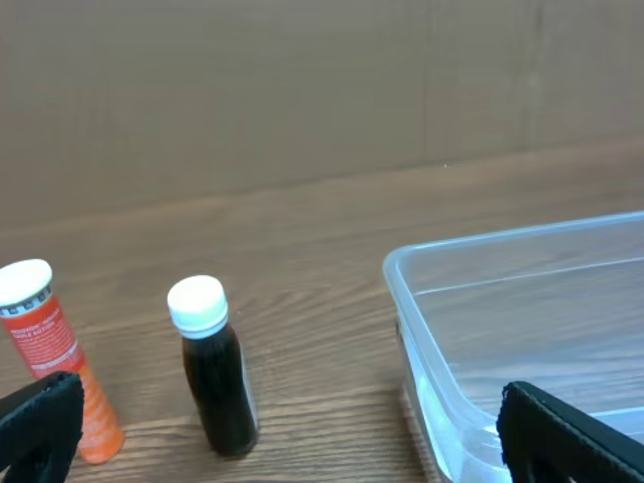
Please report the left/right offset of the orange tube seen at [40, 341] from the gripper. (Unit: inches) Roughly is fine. 5 in left
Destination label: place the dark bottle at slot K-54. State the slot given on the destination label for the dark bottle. Slot K-54
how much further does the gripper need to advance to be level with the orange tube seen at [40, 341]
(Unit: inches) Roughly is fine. 4 in
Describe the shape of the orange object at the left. It is a tall, narrow cylinder.
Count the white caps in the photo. There are two white caps.
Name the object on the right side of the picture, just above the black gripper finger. A clear plastic container
